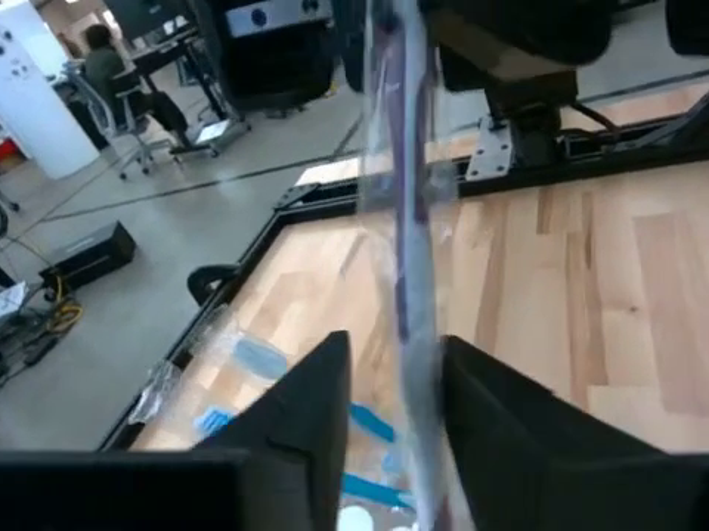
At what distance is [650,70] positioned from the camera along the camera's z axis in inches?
97.09

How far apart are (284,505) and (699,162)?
0.571m

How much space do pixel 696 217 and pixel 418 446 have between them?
44.3 cm

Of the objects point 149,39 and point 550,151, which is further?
point 149,39

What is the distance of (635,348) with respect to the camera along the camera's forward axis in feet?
1.134

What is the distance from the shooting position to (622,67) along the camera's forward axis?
263.0 cm

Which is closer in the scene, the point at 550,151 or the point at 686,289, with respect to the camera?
the point at 686,289

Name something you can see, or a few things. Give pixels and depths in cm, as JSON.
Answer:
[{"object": "wrapped handle", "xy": [405, 221], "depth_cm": 9.1}]

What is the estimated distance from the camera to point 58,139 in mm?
5040

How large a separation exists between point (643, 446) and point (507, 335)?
354mm

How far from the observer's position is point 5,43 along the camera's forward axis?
178.30 inches

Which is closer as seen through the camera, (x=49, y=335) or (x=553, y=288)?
(x=553, y=288)

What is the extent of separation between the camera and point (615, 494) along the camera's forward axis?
0.046m

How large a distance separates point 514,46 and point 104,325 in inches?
111.84

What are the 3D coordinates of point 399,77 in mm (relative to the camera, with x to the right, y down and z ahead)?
(8, -34, 86)

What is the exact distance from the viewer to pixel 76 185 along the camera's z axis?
5159mm

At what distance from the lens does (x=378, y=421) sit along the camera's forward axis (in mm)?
271

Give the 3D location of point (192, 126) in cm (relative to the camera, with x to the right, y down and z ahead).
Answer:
(-154.9, -133.5, 456.4)
